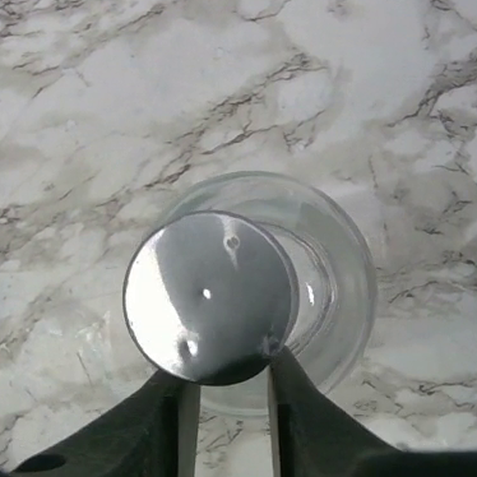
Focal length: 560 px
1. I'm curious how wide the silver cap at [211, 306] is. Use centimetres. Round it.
Roughly 4cm
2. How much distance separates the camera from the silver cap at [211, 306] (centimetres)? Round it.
Roughly 12cm
